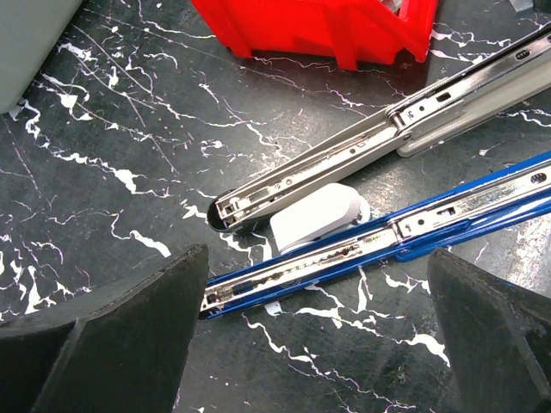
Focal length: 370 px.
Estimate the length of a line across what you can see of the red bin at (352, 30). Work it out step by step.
Real size ≈ 16.2 cm
Opposite edges: (215, 34), (430, 34)
Apparent size = 430 - 215 = 215 px
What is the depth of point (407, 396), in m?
0.227
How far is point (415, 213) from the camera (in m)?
0.225
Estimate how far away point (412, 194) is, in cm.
25.4
